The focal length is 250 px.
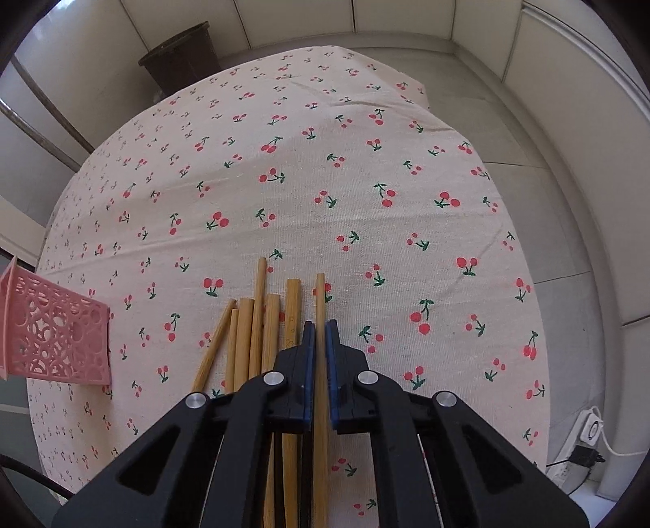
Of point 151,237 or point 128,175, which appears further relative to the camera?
point 128,175

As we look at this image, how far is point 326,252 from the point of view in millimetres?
140

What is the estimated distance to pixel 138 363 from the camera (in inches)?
5.20

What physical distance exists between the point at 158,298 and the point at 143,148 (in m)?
0.188

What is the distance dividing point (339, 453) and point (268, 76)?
0.334m

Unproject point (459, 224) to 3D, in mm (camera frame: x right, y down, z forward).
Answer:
(85, -27, 135)

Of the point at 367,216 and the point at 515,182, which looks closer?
the point at 367,216

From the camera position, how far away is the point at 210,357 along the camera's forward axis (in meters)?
0.126

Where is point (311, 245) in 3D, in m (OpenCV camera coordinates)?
(-0.005, -0.013, 0.142)

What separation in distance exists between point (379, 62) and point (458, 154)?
196mm

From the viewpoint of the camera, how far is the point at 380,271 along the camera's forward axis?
0.132 m

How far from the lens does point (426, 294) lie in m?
0.124

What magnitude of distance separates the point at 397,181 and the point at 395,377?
118 millimetres

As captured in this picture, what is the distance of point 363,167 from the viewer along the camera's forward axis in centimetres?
15.6

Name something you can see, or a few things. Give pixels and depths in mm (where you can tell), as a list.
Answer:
- light bamboo chopstick (320, 309): 127 mm
- power strip (564, 455)
- cherry-print tablecloth (325, 163): 158 mm

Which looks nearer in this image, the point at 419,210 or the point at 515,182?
the point at 419,210

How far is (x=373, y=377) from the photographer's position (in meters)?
0.076

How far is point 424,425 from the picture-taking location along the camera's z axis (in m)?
0.060
